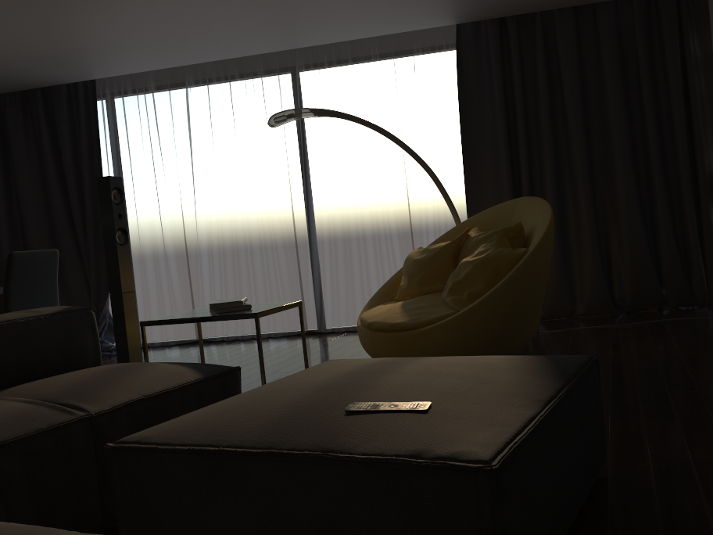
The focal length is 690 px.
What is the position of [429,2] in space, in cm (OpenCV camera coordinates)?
(53, -192, 492)

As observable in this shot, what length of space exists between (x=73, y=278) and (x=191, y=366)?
4.67 metres

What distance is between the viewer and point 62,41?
5268 millimetres

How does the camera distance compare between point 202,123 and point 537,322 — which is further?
point 202,123

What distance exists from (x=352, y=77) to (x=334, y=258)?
166 cm

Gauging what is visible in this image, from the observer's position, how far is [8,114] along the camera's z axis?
6924mm

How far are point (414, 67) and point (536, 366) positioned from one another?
179 inches

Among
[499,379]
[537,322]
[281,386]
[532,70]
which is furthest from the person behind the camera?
[532,70]

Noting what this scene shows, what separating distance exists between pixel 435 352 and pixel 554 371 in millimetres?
1545

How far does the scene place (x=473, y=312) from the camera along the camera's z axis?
337cm

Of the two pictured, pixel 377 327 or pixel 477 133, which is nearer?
pixel 377 327

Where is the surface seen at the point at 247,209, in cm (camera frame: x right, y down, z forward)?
(-101, -54, 655)

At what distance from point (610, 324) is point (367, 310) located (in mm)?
1969

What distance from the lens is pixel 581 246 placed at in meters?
5.51

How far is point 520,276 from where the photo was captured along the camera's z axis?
3401mm

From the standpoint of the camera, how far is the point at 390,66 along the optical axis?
20.2ft

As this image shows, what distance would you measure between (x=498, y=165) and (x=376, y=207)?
1.23 meters

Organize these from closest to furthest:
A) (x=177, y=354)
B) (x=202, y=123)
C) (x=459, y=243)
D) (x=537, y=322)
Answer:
(x=537, y=322), (x=459, y=243), (x=177, y=354), (x=202, y=123)

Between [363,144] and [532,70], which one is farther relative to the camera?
[363,144]

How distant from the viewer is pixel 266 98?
646 centimetres

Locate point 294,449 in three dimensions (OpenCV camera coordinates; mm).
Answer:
(-135, 401, 1554)

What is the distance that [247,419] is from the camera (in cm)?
177

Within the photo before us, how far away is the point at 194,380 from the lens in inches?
102
